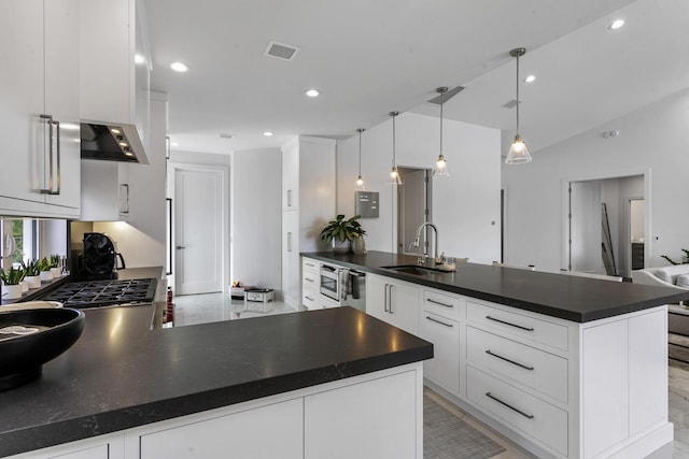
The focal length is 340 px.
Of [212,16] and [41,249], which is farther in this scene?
[41,249]

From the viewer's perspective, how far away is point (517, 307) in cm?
178

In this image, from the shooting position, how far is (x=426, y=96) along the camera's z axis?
3314 mm

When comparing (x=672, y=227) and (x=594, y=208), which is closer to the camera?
(x=672, y=227)

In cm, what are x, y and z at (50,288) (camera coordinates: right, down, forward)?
(-186, 37, 214)

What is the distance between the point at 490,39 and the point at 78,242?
11.8ft

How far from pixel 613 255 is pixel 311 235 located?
7976 mm

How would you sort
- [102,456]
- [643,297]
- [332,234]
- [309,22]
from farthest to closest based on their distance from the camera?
1. [332,234]
2. [309,22]
3. [643,297]
4. [102,456]

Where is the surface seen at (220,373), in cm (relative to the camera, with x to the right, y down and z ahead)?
(-33, 38, 90)

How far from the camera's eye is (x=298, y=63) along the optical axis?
2.68m

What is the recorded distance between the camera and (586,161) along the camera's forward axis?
693 centimetres

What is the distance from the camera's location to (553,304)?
5.38 feet

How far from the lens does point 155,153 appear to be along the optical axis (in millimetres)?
3215

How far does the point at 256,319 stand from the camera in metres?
1.46

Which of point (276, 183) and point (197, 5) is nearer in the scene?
point (197, 5)

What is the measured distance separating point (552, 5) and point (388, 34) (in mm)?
960

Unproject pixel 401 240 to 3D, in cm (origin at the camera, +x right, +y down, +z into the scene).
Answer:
(104, 20, 621)

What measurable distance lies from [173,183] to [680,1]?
699 cm

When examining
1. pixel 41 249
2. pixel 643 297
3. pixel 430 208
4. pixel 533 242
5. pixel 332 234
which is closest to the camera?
pixel 643 297

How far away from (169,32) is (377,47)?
1392mm

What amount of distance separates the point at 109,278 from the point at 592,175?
8.12 metres

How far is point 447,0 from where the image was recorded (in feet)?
6.24

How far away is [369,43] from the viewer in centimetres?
237
